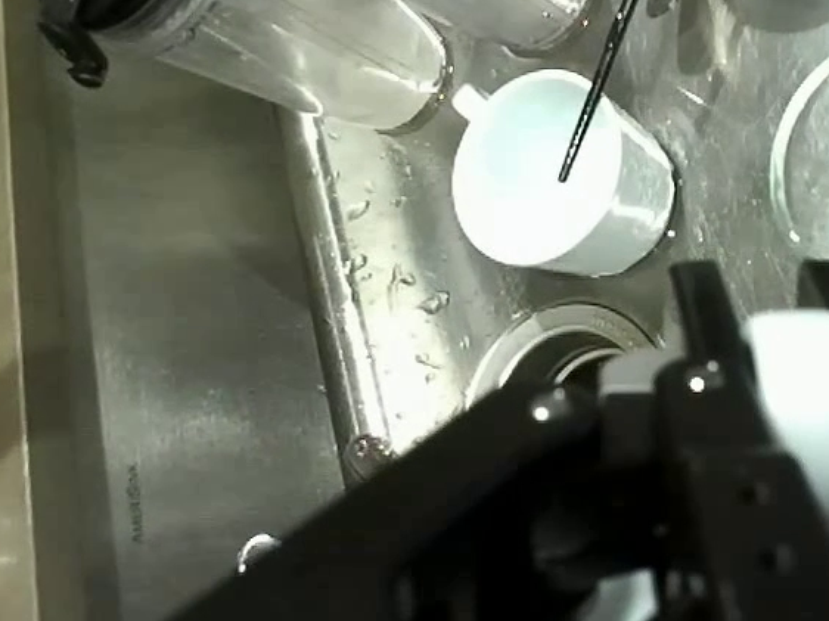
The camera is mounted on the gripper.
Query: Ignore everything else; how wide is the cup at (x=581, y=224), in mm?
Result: Probably around 100 mm.
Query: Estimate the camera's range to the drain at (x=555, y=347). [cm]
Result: Approximately 52 cm.
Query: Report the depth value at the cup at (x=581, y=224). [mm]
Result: 458 mm from the camera.
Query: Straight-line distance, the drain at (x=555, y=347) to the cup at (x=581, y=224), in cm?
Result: Just about 9 cm.
